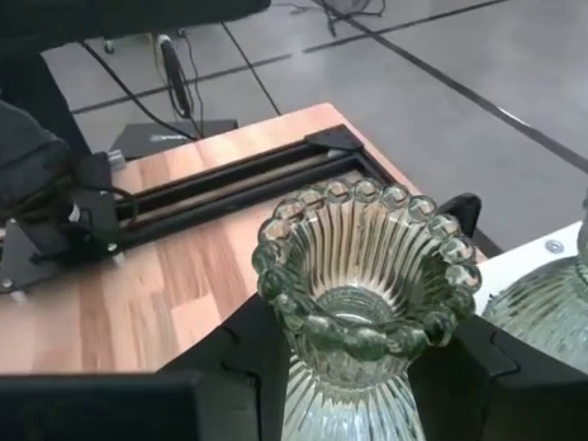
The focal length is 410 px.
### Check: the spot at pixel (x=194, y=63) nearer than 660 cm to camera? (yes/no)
Yes

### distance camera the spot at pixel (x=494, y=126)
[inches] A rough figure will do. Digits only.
80

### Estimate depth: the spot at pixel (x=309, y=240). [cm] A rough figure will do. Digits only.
9

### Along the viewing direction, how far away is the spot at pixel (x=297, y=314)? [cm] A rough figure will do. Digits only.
7

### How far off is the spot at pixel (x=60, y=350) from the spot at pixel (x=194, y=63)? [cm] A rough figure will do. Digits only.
280

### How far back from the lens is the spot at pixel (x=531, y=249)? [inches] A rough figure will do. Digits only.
9

